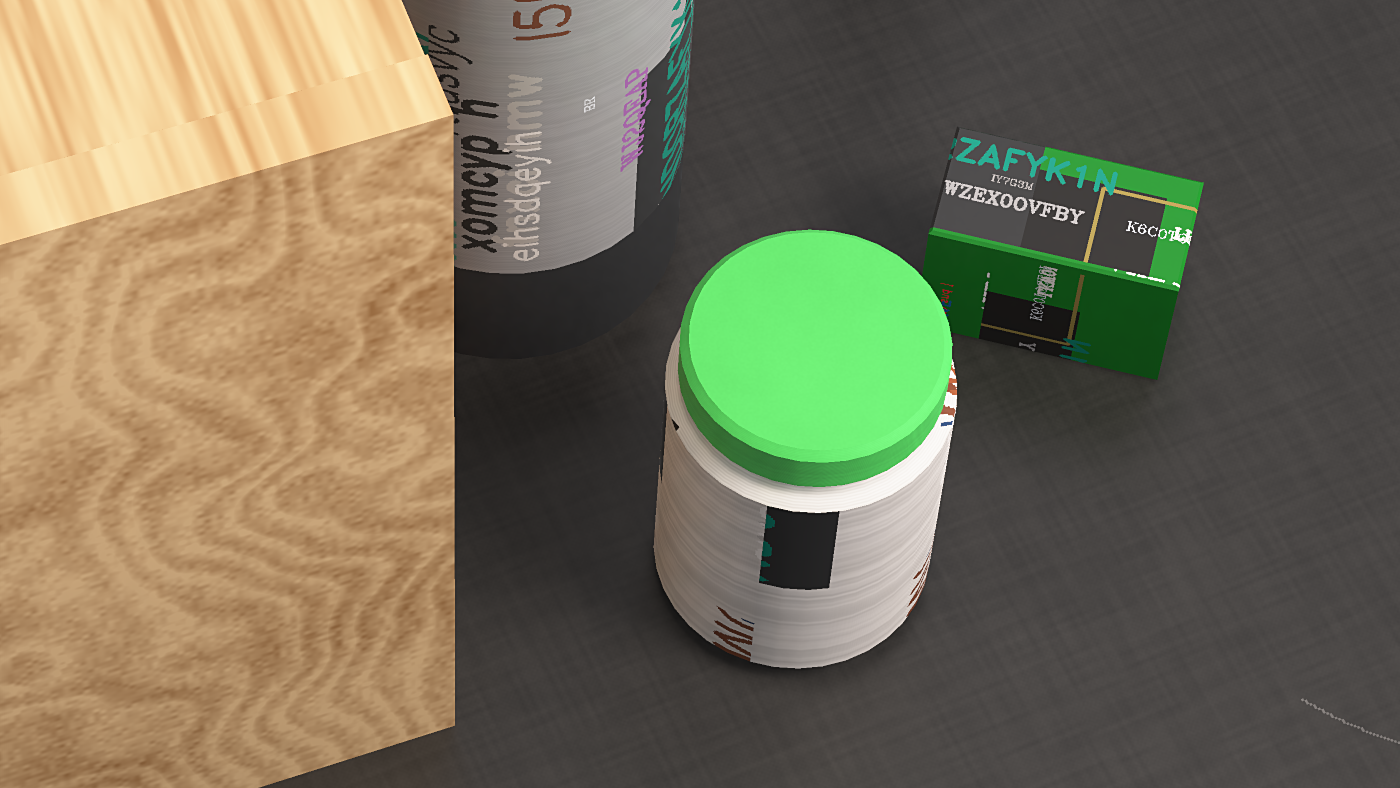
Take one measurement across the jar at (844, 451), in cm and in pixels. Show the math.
True size ≈ 6.6 cm
Endpoints: (661, 439), (946, 458)
Apparent size = √((946 − 661)² + (458 − 439)²) = 286 px
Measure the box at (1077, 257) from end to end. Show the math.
True size ≈ 6.2 cm
Endpoints: (931, 223), (1180, 281)
Apparent size = √((1180 − 931)² + (281 − 223)²) = 256 px
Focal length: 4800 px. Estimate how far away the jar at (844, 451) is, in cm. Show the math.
Distance = focal length × true size ÷ apparent size = 4800 × 6.6 ÷ 286 = 110.8 cm
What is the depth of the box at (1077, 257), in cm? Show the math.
Distance = focal length × true size ÷ apparent size = 4800 × 6.2 ÷ 256 = 116.2 cm
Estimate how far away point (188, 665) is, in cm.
107.2
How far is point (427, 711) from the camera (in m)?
1.135
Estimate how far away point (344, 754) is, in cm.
113.8
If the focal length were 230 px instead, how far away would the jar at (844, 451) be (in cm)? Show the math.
Distance = focal length × true size ÷ apparent size = 230 × 6.6 ÷ 286 = 5.3 cm
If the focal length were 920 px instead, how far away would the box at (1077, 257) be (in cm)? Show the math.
Distance = focal length × true size ÷ apparent size = 920 × 6.2 ÷ 256 = 22.3 cm
